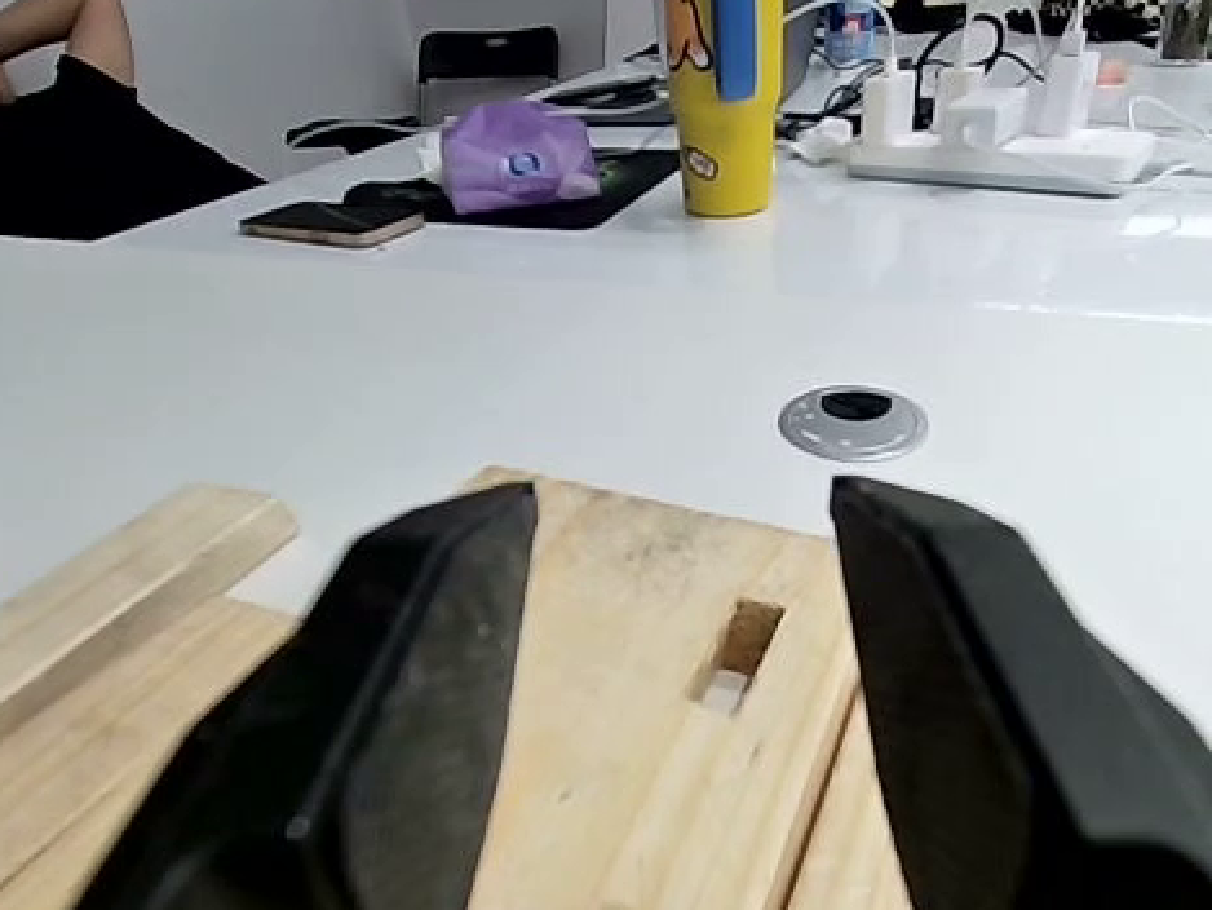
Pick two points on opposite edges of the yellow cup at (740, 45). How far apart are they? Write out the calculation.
Actual size ≈ 7.7 cm
Edges: (668, 45), (781, 45)
Size in the image = 781 − 668 = 113 px
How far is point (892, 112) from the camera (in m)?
0.628
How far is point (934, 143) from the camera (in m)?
0.612
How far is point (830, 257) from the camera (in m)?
0.491
